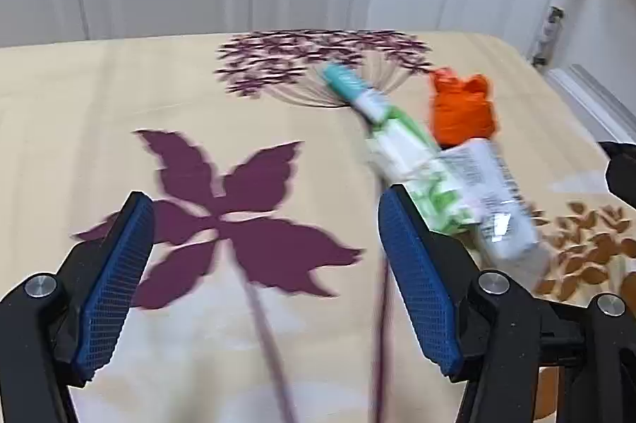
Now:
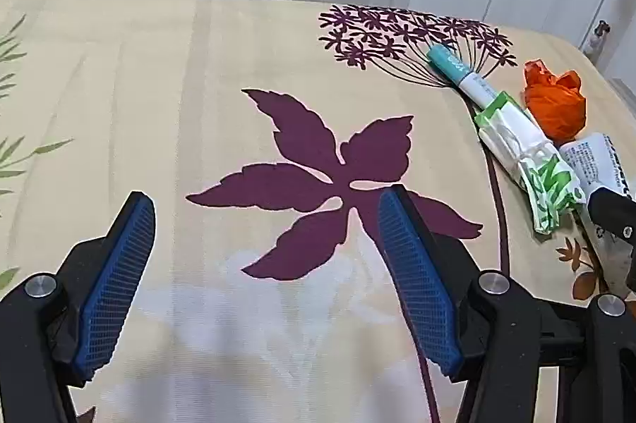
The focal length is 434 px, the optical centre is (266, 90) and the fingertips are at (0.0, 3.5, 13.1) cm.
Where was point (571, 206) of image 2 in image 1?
[460, 228]
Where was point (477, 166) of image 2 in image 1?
[364, 188]
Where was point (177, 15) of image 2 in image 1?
[86, 63]
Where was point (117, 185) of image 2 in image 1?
[21, 229]
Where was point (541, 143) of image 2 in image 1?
[426, 161]
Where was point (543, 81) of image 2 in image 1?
[447, 88]
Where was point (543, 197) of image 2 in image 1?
[428, 220]
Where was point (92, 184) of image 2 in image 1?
[0, 228]
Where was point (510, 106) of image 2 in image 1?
[394, 124]
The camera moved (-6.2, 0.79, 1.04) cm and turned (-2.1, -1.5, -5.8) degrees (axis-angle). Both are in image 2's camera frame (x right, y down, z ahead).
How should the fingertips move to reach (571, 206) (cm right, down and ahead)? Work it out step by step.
In image 1: (460, 228)
Lens distortion: too large to triangulate
Depth by eye: about 17.5 cm
Right of the camera: about 15.6 cm
Down from the camera: about 6.0 cm
Offset = (right, down, depth) - fingertips = (15.6, 6.0, 17.5) - (0.0, 3.5, 13.1) = (15.6, 2.5, 4.4) cm
Between the fingers? no
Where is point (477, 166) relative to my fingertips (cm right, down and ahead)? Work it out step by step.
In image 1: (364, 188)
Lens distortion: too large to triangulate
Depth by eye: about 21.9 cm
Right of the camera: about 11.8 cm
Down from the camera: about 4.3 cm
Offset = (right, down, depth) - fingertips = (11.8, 4.3, 21.9) - (0.0, 3.5, 13.1) = (11.8, 0.8, 8.8) cm
Between the fingers? no
